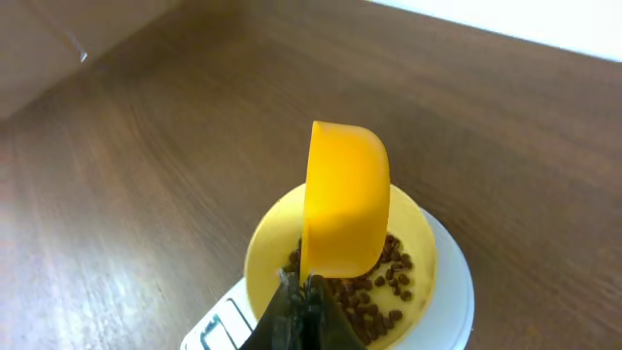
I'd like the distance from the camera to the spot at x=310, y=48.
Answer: 49 cm
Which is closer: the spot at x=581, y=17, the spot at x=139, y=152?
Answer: the spot at x=581, y=17
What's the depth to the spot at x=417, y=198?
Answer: 29 cm
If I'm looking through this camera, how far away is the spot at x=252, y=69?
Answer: 50 cm
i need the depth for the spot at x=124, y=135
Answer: 50 cm
